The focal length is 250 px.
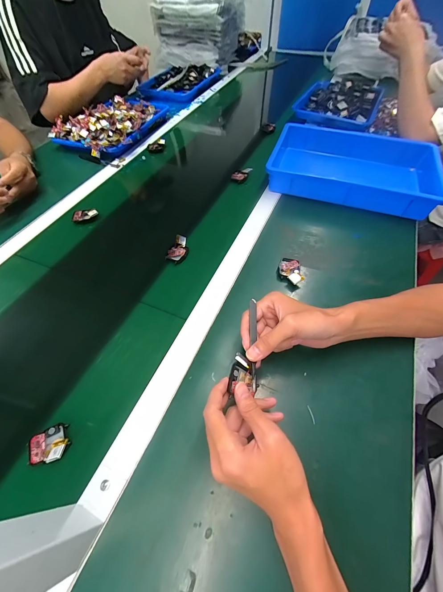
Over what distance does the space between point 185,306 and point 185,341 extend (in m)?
0.22

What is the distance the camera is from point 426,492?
14.02 inches

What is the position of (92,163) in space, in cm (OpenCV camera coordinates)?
(-36.4, -37.3, 69.8)

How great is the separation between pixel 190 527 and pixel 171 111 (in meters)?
1.17

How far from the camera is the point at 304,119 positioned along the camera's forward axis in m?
0.78

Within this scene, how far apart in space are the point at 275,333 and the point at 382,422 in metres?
0.19

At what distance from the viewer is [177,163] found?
248.5 cm

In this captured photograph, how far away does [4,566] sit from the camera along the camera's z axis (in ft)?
0.50

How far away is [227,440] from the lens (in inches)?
9.15

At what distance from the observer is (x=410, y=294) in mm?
360

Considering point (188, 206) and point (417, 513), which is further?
point (188, 206)

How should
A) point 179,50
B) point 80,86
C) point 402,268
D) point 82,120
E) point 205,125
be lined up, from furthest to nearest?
point 205,125 → point 179,50 → point 80,86 → point 82,120 → point 402,268

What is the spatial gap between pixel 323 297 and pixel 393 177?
487 millimetres

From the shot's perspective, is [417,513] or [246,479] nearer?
[246,479]

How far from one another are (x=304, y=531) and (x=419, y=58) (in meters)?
1.11

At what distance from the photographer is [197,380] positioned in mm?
353

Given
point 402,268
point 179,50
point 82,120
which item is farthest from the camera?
point 179,50

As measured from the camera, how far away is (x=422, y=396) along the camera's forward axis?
803 mm

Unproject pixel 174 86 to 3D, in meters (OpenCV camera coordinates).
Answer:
(-0.191, -0.842, 1.001)

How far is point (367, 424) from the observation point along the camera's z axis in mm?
319

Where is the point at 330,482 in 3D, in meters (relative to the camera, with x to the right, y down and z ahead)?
(0.126, 0.216, 0.287)

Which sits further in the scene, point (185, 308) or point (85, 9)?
point (85, 9)

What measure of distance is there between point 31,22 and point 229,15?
0.73 m
